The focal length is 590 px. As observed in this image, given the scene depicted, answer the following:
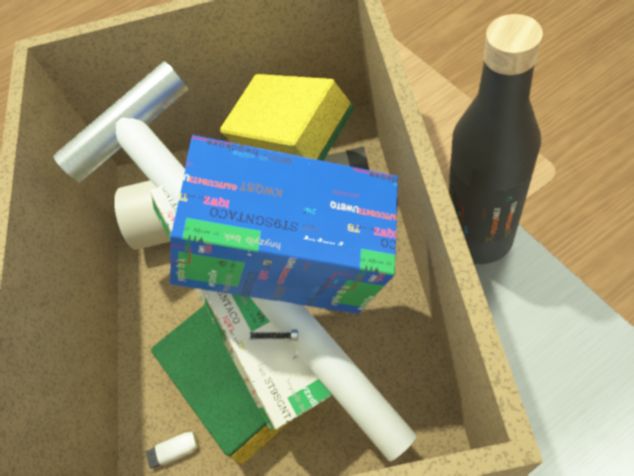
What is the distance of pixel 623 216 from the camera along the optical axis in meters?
1.384

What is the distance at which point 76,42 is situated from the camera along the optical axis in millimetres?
491

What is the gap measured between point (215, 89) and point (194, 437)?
0.316 meters

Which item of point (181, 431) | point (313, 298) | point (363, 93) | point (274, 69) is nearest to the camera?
point (313, 298)

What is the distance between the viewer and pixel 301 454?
18.00 inches

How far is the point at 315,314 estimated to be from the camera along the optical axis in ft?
1.680

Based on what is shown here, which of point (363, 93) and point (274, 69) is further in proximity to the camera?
point (363, 93)

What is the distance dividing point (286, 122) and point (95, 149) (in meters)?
0.145

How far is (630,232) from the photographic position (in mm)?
1362

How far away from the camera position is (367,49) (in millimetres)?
511

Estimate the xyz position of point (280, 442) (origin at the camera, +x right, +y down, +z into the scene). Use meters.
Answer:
(-0.029, 0.162, 0.464)

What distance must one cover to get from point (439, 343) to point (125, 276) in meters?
0.299

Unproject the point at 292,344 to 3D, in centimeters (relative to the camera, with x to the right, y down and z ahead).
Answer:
(-1.7, 7.3, 40.2)

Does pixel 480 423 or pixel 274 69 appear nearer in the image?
pixel 480 423

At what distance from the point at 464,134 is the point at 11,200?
1.037 feet

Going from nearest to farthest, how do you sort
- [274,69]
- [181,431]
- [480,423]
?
1. [480,423]
2. [181,431]
3. [274,69]

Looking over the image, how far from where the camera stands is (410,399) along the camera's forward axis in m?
0.465

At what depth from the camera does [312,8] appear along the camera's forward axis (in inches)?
19.79

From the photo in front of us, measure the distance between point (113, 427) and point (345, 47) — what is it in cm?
39.0

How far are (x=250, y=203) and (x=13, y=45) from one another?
2.100 m

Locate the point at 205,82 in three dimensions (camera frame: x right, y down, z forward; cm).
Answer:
(-10.5, -14.6, 55.3)

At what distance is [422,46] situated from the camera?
174.9cm
